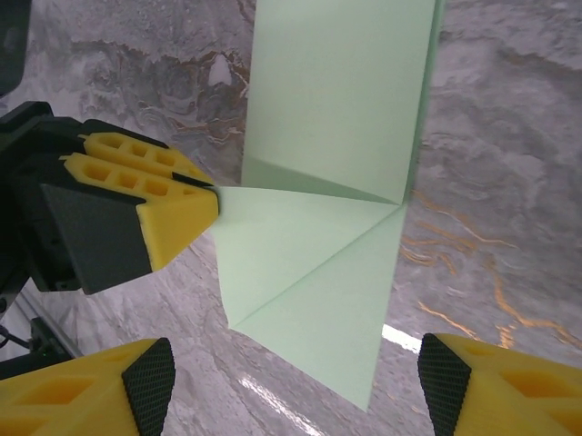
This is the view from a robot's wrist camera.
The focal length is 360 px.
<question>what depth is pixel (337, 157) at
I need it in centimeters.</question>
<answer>15.9 cm.</answer>
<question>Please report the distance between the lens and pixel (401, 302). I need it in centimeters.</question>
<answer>14.4 cm.</answer>
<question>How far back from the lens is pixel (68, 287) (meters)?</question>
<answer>0.161 m.</answer>
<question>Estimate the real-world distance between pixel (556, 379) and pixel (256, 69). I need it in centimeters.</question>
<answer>17.7 cm.</answer>
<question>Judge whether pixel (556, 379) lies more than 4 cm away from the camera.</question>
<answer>Yes.</answer>
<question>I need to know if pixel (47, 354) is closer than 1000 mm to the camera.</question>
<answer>Yes.</answer>
